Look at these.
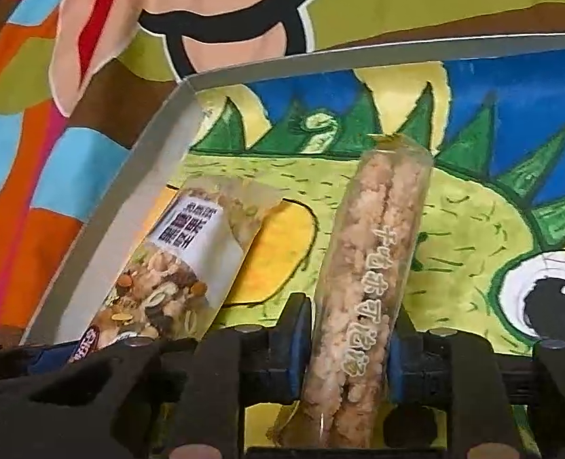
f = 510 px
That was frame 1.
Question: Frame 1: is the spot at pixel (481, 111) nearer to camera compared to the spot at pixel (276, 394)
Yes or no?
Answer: no

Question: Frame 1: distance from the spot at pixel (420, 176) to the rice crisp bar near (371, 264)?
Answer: 1.2 inches

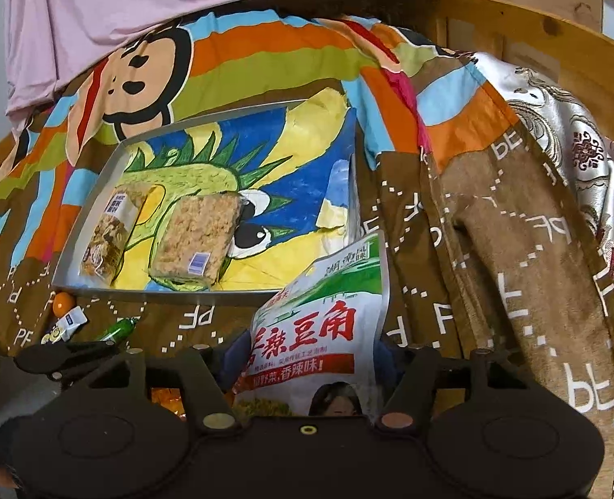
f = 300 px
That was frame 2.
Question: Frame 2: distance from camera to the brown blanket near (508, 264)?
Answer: 5.6 inches

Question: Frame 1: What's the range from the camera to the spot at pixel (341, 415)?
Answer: 4.2 inches

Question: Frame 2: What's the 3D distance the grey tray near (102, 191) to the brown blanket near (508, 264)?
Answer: 19.0 inches

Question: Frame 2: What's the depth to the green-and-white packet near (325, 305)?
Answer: 4.8 inches

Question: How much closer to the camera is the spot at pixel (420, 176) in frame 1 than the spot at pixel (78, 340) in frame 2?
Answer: 4.7 inches

